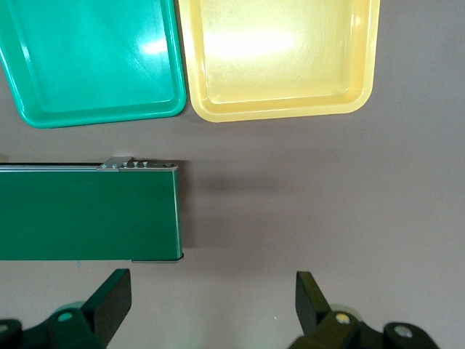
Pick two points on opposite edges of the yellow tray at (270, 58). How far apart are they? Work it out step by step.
Real size ~ 26.5 cm
Edges: (187, 61), (374, 61)
Size in the image = 374 - 187 = 187 px
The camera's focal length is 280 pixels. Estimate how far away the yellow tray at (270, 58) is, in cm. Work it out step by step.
Depth = focal length * real size / size in the image = 280 * 26.5 / 187 = 39.7 cm
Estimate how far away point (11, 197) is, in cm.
41.0
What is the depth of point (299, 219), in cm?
50.6
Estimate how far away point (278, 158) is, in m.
0.467
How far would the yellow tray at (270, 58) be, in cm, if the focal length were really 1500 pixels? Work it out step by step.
Depth = focal length * real size / size in the image = 1500 * 26.5 / 187 = 212.6 cm
